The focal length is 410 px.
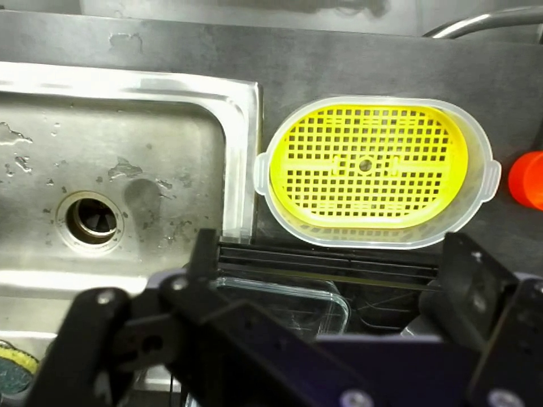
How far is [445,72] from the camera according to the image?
1.632 feet

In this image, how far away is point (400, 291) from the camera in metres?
0.553

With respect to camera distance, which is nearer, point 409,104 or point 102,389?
point 102,389

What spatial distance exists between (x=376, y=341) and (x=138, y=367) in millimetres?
65

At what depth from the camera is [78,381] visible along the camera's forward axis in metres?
0.079

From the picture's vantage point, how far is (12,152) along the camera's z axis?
24.93 inches

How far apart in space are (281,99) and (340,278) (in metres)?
0.224

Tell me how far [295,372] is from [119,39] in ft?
1.608

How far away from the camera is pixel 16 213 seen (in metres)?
0.669

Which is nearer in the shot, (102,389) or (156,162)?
(102,389)

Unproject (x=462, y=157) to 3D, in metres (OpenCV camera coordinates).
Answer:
(0.228, -0.055, 0.506)

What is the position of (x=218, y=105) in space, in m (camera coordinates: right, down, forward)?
(-0.064, -0.117, 0.497)

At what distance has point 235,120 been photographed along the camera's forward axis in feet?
1.637

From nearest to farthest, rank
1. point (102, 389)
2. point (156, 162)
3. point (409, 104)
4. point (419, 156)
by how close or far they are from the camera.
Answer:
point (102, 389) → point (409, 104) → point (419, 156) → point (156, 162)

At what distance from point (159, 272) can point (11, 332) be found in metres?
0.233

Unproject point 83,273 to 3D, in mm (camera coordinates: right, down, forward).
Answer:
(-327, 122, 711)

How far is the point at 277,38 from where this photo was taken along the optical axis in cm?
48.0

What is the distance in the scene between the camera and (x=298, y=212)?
0.530 m

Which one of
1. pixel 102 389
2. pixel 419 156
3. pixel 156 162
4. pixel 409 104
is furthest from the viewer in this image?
pixel 156 162

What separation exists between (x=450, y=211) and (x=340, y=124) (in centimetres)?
17.4

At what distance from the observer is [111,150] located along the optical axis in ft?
2.098

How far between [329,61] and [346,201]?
17.2 centimetres

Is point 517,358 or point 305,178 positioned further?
point 305,178
